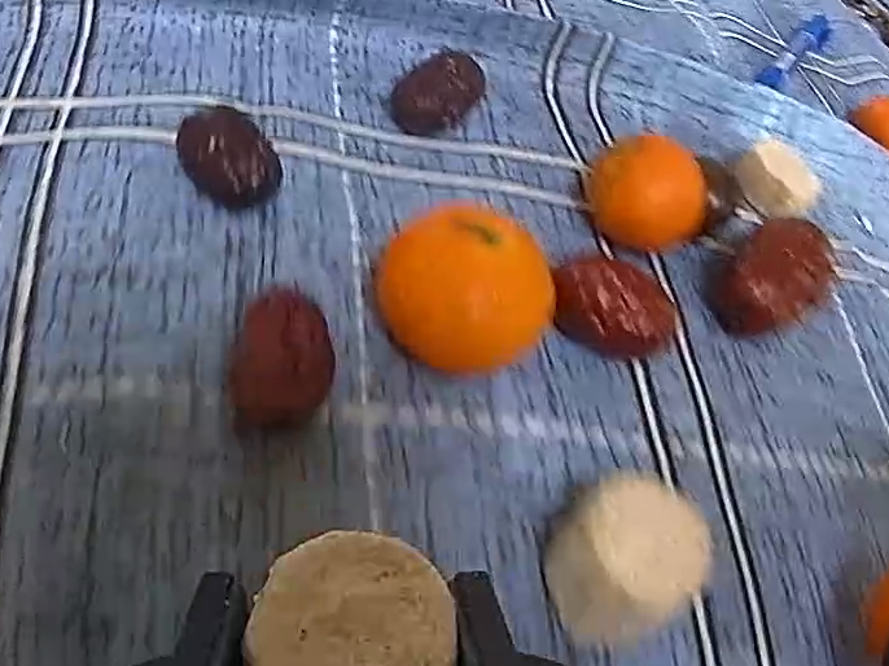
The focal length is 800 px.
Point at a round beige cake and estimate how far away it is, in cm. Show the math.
Pixel: (351, 627)
Edge pixels: (245, 653), (456, 653)
Span in the image = 456 - 245 = 211 px
Physical span ≈ 2.7 cm
Distance = focal length · physical span / span in the image = 800 · 2.7 / 211 = 10.2 cm
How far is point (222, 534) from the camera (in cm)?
13.7
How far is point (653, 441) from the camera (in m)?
0.17
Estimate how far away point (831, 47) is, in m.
0.32
